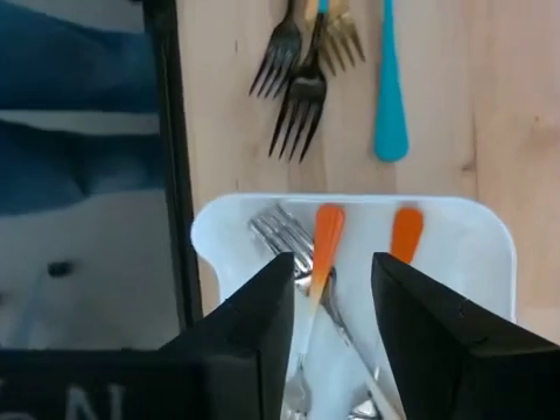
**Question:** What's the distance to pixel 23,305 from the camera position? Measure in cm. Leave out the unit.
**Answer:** 145.9

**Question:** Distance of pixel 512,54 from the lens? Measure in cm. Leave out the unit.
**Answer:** 20.2

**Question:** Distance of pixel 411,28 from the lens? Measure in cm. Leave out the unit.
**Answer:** 21.9

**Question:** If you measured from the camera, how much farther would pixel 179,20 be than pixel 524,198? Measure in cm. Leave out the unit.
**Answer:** 6.0

